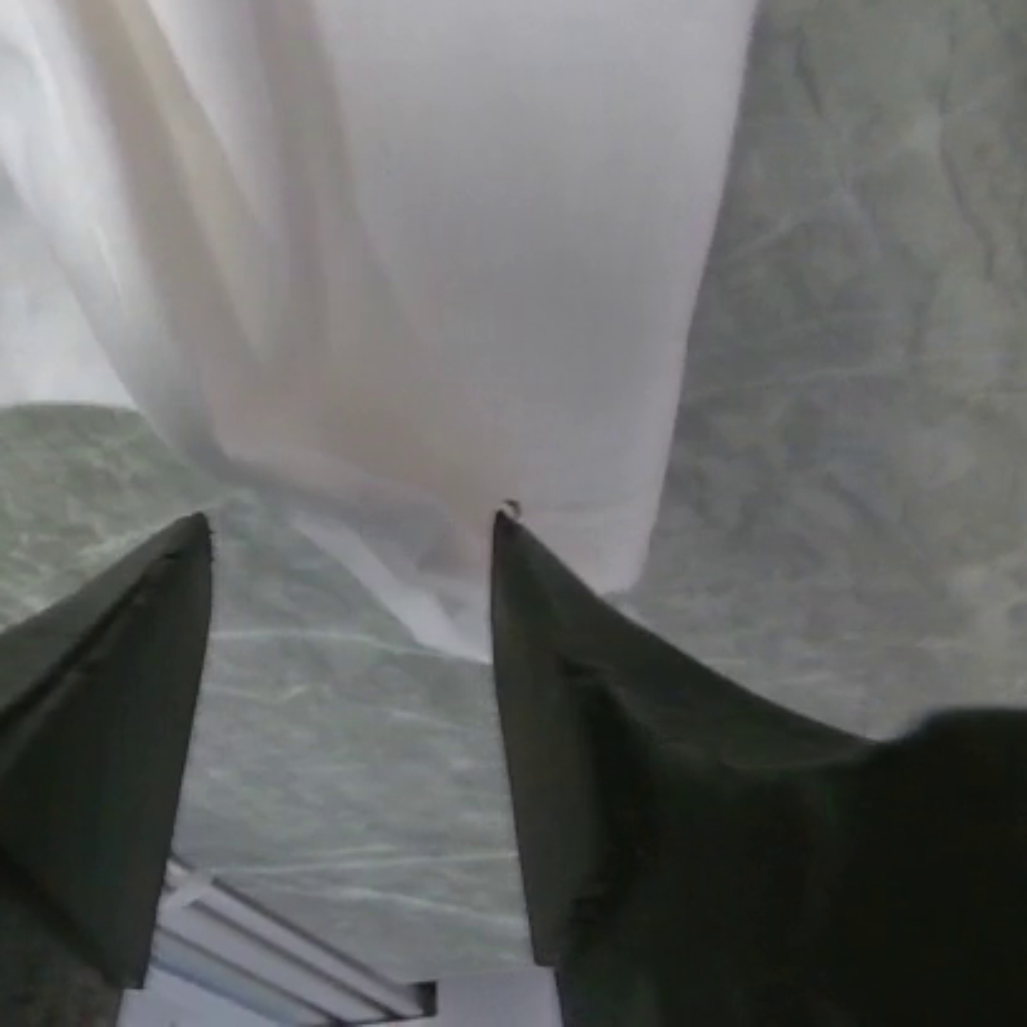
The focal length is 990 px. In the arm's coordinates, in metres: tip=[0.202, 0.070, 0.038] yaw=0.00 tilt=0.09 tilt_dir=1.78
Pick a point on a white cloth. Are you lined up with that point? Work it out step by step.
White cloth: at (303, 139)
Where the gripper would land: (349, 513)
Gap right in the image ~ -0.005 m
Gap up in the image ~ 0.054 m
Image right, in the arm's axes = (cos(yaw), sin(yaw)) = (cos(0.00), sin(0.00)) = (1.000, 0.000)
Image up, in the arm's axes = (-sin(yaw), cos(yaw)) = (0.000, 1.000)
Move = gap right * image right + gap up * image up = -0.005 * (1.000, 0.000) + 0.054 * (0.000, 1.000) = (-0.005, 0.054) m
Target = tip + move = (0.202, 0.070) + (-0.005, 0.054) = (0.197, 0.124) m
Length of the move = sqrt((-0.005)**2 + 0.054**2) = 0.054 m
Lined up (within 0.02 m)? 0.054 >= 0.02, so no
